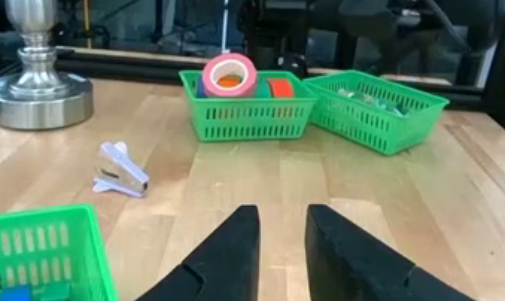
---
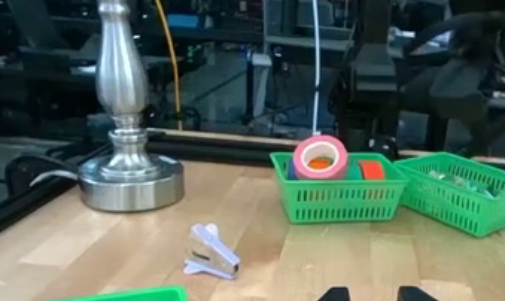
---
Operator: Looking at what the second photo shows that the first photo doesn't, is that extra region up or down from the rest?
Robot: Up.
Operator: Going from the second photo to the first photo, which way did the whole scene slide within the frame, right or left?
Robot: Left.
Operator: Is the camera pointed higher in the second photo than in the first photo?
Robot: Yes.
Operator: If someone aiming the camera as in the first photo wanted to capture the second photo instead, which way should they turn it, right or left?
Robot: Left.
